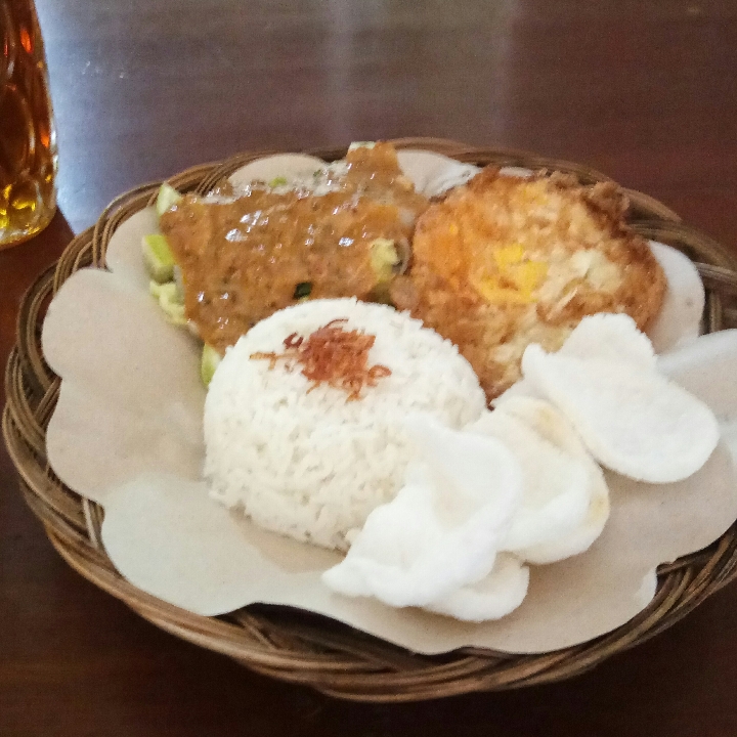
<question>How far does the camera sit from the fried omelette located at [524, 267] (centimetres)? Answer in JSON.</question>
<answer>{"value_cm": 43.4}</answer>
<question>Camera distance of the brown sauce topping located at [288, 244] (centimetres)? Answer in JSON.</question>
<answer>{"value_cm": 43.6}</answer>
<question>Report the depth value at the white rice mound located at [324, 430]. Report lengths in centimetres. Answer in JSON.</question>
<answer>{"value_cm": 38.7}</answer>
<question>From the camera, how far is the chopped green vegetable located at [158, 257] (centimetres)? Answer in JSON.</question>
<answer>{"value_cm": 44.3}</answer>
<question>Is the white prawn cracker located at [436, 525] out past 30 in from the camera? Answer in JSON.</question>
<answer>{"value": false}</answer>
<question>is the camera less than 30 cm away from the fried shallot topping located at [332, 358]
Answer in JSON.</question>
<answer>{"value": false}</answer>
